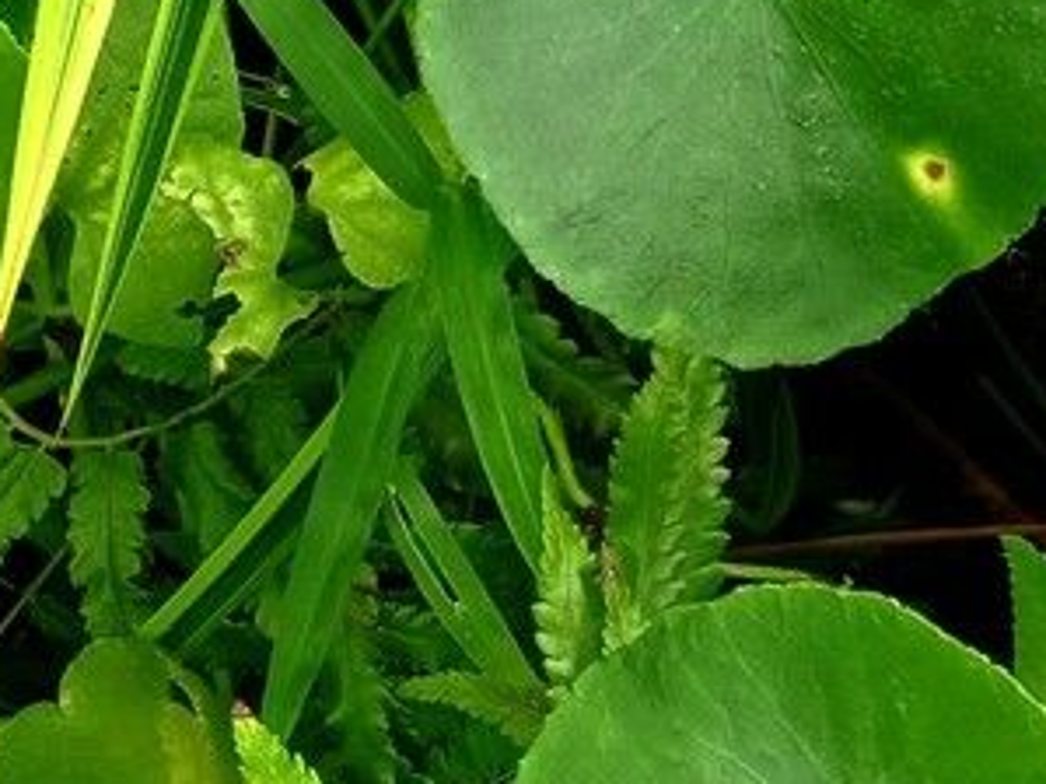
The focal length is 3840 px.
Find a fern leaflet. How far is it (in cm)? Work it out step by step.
Position in the image: (666, 495)
Opposite edges: (641, 631), (687, 355)
Size in the image = sqrt((687 - 641)^2 + (631 - 355)^2) = 280 px
Actual size: about 3.0 cm
Distance from the camera = focal length * actual size / size in the image = 3840 * 3.0 / 280 = 41.1 cm
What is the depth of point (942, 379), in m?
0.535
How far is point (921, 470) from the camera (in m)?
0.537
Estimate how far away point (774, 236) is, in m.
0.406
